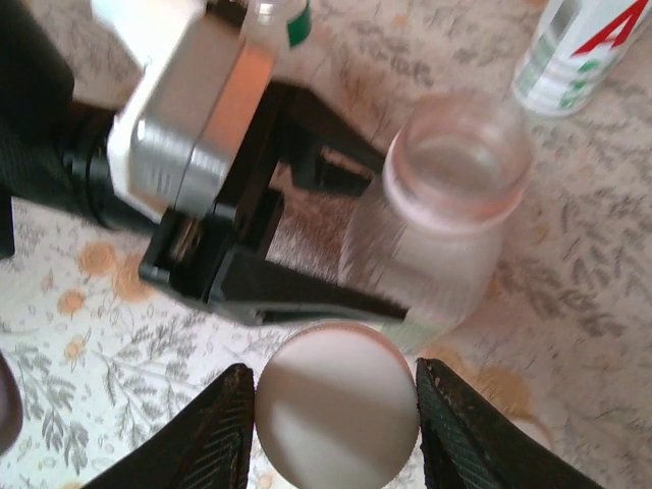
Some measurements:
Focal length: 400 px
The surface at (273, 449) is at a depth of 9.1 centimetres.
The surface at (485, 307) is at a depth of 28.7 centimetres.
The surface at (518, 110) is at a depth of 34.1 centimetres.
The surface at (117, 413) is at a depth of 27.9 centimetres.
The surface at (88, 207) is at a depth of 17.7 centimetres.
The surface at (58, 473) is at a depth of 26.8 centimetres.
